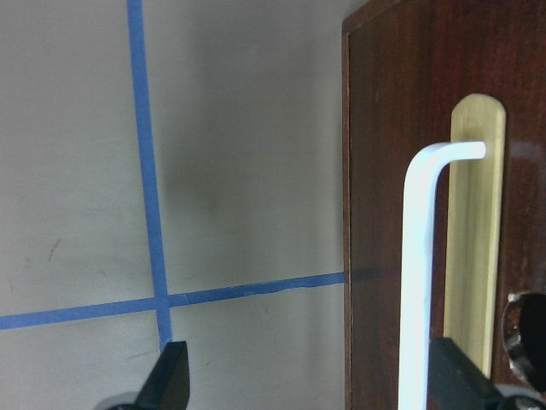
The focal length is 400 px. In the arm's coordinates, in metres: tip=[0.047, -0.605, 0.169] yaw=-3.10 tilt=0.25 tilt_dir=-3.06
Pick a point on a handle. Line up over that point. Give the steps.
Handle: pixel (425, 166)
Where the gripper would land: (242, 258)
Gap right in the picture ≈ 0.052 m
Gap up in the picture ≈ 0.072 m
Picture right, in the arm's axes = (cos(yaw), sin(yaw)) = (cos(-3.10), sin(-3.10)) = (-0.999, -0.042)
Picture up, in the arm's axes = (-sin(yaw), cos(yaw)) = (0.042, -0.999)
Move = gap right * picture right + gap up * picture up = 0.052 * (-0.999, -0.042) + 0.072 * (0.042, -0.999) = (-0.049, -0.074) m
New position = tip + move = (0.047, -0.605) + (-0.049, -0.074) = (-0.002, -0.679) m
Distance to move = sqrt((-0.049)^2 + (-0.074)^2) = 0.089 m
Lined up already (within 0.02 m)? 0.089 >= 0.02, so no
